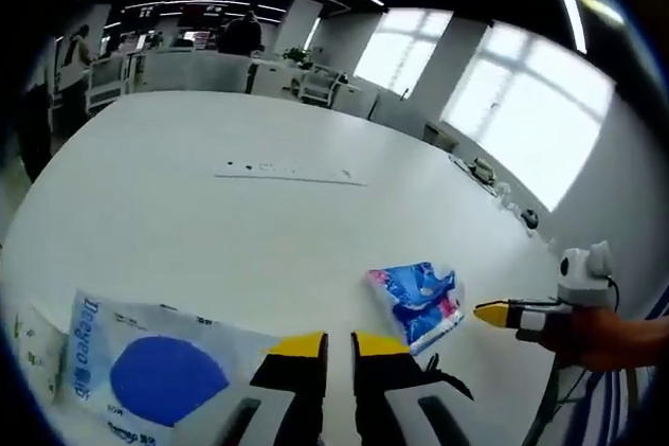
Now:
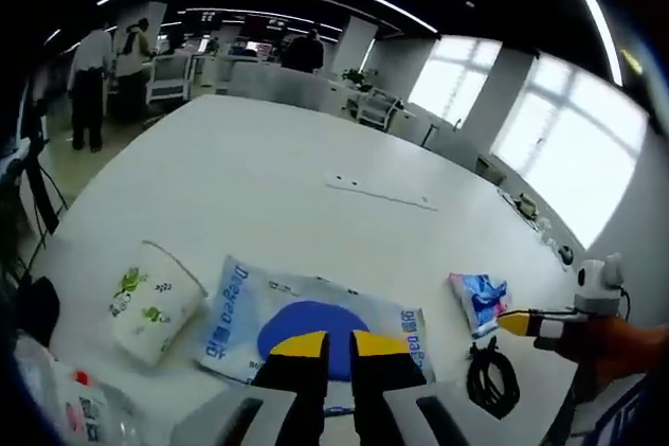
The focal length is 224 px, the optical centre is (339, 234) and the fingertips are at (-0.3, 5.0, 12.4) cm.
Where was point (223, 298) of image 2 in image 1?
[76, 337]
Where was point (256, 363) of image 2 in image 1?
[113, 406]
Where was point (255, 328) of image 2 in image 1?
[108, 369]
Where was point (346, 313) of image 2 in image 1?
[194, 348]
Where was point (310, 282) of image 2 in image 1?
[155, 311]
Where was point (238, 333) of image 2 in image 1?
[97, 373]
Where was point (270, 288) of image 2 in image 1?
[117, 323]
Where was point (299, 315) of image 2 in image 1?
[145, 352]
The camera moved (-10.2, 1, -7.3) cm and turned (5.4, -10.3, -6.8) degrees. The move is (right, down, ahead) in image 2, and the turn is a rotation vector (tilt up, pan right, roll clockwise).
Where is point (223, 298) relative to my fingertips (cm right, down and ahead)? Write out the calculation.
In image 1: (76, 337)
Lens distortion: too large to triangulate
Depth by eye ≈ 16.0 cm
Right of the camera ≈ -9.5 cm
Down from the camera ≈ 5.2 cm
Offset = (right, down, depth) - fingertips = (-9.5, 5.2, 16.0) - (-0.3, 5.0, 12.4) = (-9.2, 0.2, 3.6) cm
Between the fingers? no
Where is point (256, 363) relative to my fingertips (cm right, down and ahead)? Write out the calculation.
In image 1: (113, 406)
Lens distortion: too large to triangulate
Depth by eye ≈ 14.5 cm
Right of the camera ≈ -6.5 cm
Down from the camera ≈ 10.0 cm
Offset = (right, down, depth) - fingertips = (-6.5, 10.0, 14.5) - (-0.3, 5.0, 12.4) = (-6.2, 5.0, 2.1) cm
Between the fingers? no
